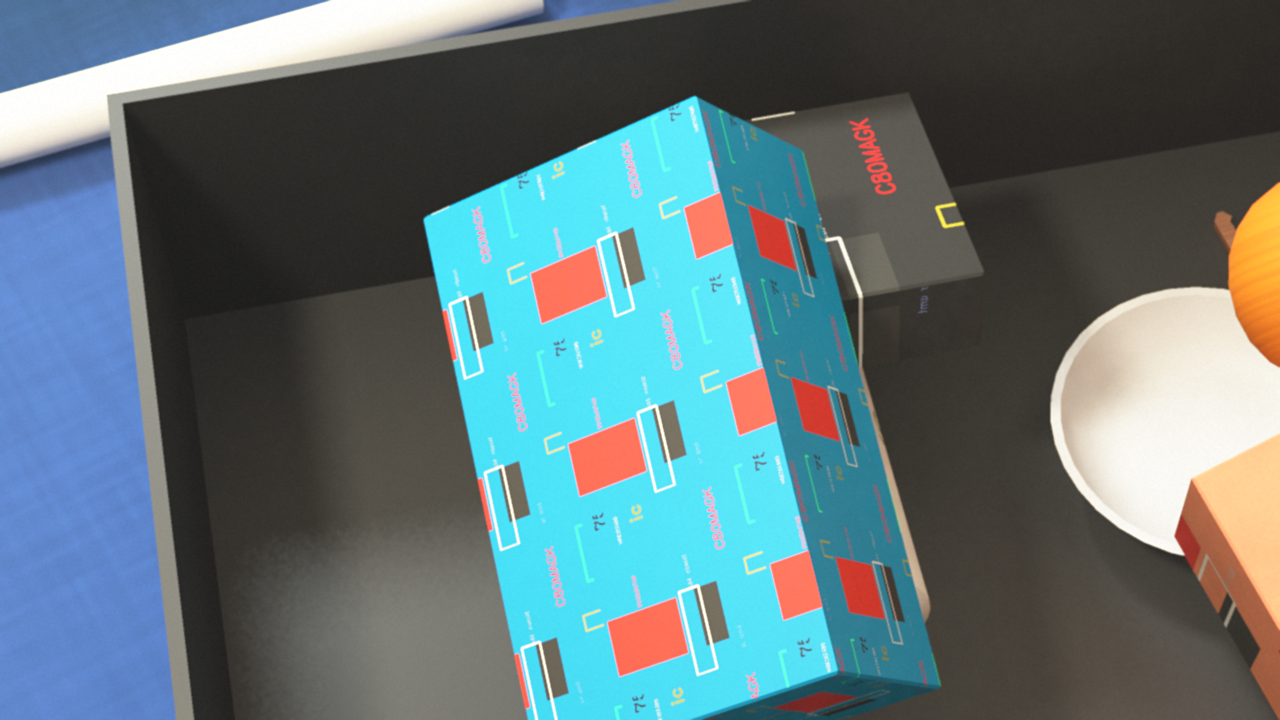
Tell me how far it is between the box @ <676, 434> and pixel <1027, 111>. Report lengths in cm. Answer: About 24.6 cm, straight-line.
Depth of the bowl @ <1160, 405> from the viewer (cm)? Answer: 88.5 cm.
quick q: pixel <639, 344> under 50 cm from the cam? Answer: no
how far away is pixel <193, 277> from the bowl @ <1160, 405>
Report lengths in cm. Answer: 32.1 cm or so.
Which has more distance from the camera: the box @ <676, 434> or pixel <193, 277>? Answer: It's pixel <193, 277>.
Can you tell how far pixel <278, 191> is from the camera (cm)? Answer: The camera is 86.8 cm from pixel <278, 191>.
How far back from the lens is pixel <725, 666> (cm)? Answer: That's 70.4 cm.
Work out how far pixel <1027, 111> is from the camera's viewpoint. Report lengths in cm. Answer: About 91.1 cm from the camera.
